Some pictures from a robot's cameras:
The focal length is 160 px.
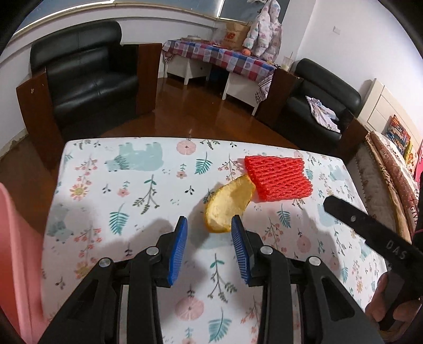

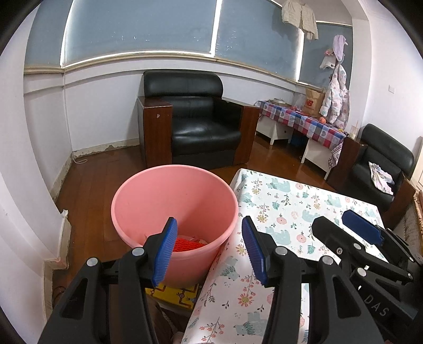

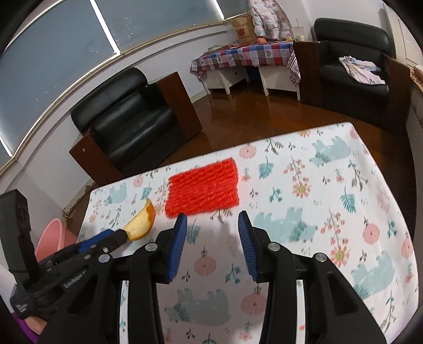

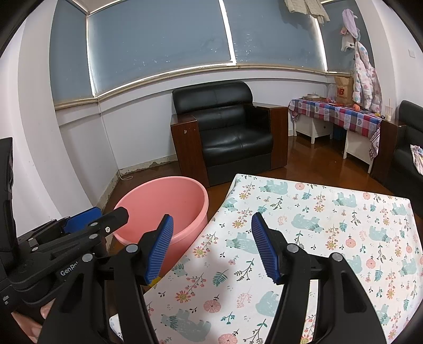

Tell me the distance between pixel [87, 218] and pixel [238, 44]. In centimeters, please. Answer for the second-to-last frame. It's about 194.7 centimetres.
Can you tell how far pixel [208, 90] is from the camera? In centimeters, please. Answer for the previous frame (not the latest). Roughly 202.9 centimetres.
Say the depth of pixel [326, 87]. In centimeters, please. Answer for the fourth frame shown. It's 183.9 centimetres away.
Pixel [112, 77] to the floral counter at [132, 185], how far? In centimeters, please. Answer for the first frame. It's about 99.5 centimetres.
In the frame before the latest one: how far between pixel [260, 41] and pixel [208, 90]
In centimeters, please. Somewhere around 108.7 centimetres.
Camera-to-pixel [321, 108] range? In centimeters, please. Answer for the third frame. I'd say 101.9 centimetres.
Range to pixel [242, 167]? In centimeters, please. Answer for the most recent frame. Roughly 126.9 centimetres.
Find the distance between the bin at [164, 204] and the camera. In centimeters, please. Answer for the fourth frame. Estimated at 44.6 centimetres.
